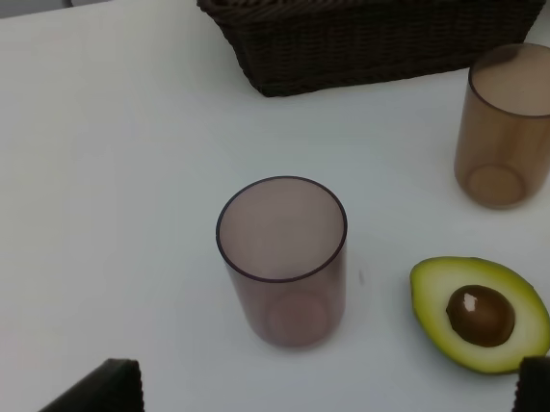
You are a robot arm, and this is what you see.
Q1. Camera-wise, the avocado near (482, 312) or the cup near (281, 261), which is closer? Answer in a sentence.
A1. Of the two, the avocado near (482, 312) and the cup near (281, 261), the one nearest the camera is the avocado.

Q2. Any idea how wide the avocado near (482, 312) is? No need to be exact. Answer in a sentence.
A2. A grasp on the avocado near (482, 312) requires a jaw opening of about 76 millimeters.

